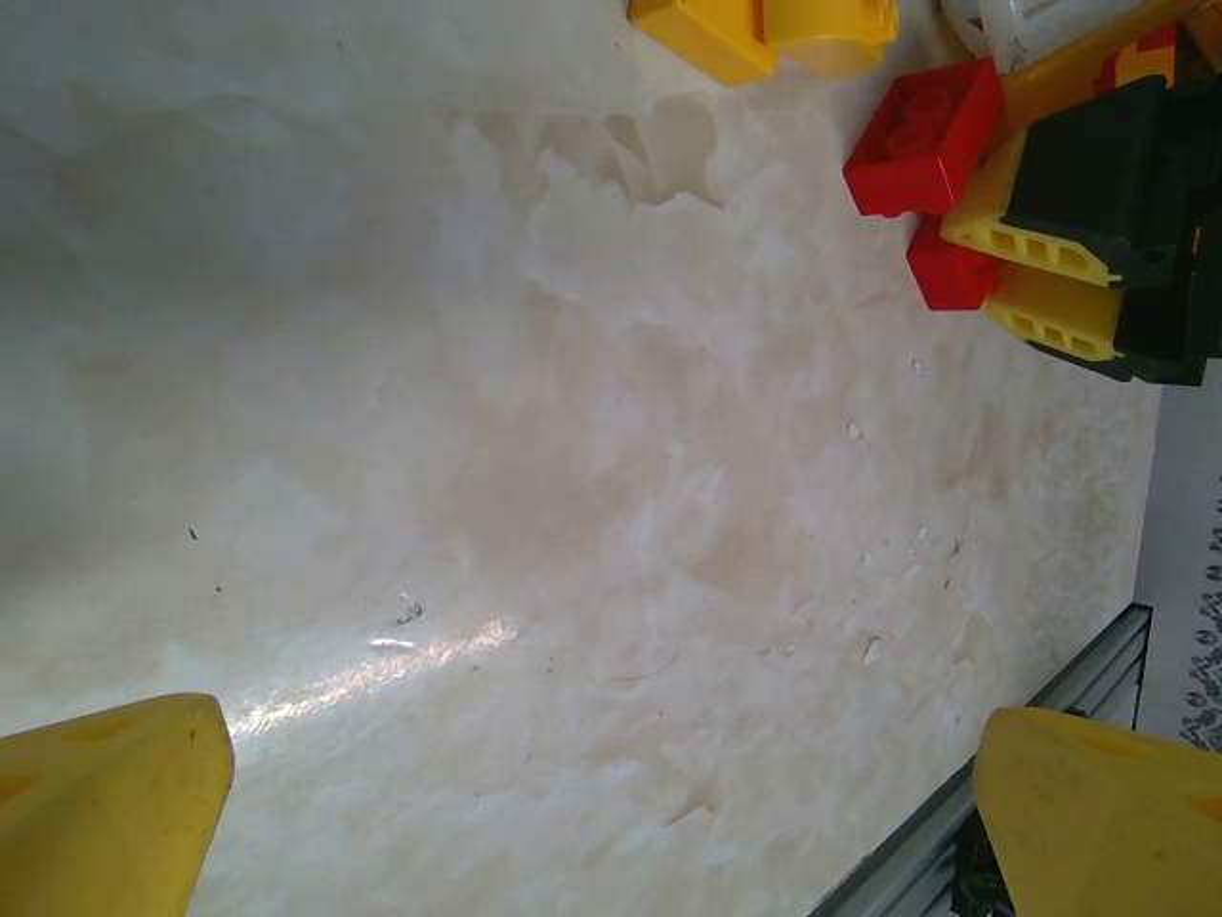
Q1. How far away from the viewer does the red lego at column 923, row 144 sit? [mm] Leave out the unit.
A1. 228

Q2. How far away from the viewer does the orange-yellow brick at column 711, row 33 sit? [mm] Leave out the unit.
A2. 172

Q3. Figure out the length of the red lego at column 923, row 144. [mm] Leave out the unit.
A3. 54

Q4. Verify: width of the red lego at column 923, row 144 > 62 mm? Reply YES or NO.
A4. NO

